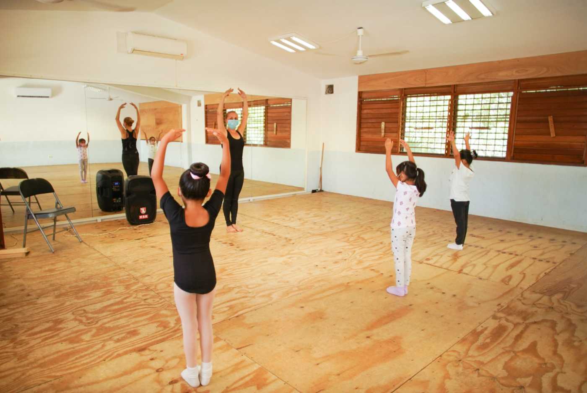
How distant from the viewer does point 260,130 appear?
887 centimetres

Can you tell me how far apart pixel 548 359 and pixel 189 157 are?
6.44 meters

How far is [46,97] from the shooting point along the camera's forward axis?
219 inches

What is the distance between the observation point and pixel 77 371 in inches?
91.7

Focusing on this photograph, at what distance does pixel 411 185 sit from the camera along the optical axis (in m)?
3.31

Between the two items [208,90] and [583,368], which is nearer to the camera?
[583,368]

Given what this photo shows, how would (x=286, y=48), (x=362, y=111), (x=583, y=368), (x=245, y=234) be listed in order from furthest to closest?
(x=362, y=111) > (x=286, y=48) > (x=245, y=234) > (x=583, y=368)

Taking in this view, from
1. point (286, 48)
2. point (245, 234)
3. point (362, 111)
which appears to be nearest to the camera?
point (245, 234)

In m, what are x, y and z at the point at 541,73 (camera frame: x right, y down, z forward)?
(4.03, -1.99, 6.21)

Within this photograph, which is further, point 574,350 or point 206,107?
point 206,107

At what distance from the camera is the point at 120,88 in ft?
20.3

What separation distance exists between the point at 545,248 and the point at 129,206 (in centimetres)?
599

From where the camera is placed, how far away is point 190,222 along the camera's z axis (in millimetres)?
2018

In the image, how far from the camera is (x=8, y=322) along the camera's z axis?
2898 millimetres

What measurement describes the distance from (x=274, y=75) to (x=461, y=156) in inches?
195

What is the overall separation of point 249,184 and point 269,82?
2.27 meters

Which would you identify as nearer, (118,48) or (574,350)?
(574,350)

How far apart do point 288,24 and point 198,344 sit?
519 centimetres

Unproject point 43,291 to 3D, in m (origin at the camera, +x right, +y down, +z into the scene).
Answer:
(-2.27, 0.86, 3.46)

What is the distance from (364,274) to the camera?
4051 mm

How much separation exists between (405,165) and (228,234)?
122 inches

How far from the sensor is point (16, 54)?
521cm

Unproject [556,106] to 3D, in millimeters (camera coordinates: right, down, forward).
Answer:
(4231, -1453, 6137)
